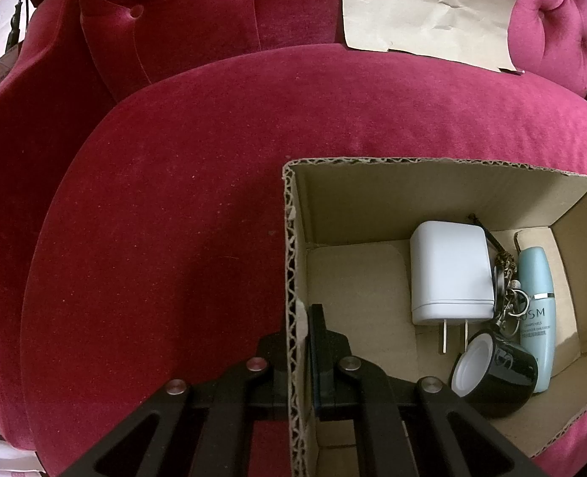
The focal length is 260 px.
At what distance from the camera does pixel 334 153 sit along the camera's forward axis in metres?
0.18

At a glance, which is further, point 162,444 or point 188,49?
point 188,49

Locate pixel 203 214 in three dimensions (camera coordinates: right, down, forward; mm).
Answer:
(-61, -16, 166)

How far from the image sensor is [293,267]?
0.07m

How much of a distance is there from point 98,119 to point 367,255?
43.2cm

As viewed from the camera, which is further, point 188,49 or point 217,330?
point 188,49

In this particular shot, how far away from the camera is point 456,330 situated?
0.11m

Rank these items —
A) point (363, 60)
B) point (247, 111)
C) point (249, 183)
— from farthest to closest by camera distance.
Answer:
point (363, 60)
point (247, 111)
point (249, 183)

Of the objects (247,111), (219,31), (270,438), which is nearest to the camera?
(270,438)

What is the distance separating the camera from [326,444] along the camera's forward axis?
0.10 meters

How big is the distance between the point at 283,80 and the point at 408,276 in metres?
0.23

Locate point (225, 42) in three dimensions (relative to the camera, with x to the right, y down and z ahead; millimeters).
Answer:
(-100, -284, 288)

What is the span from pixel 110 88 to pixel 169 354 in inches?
17.41

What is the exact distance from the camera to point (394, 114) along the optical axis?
0.635ft

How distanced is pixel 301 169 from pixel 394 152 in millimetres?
117

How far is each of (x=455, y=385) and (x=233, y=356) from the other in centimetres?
11.6

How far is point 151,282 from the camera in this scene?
14.8cm

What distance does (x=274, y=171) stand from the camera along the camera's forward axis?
0.18 m

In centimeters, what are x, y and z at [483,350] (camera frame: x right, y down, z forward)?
(8.5, 5.0, 8.5)

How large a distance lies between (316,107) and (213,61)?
0.755ft

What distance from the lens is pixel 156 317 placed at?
0.14 metres

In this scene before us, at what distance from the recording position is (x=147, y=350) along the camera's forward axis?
0.13 metres

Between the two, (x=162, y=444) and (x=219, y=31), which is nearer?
(x=162, y=444)
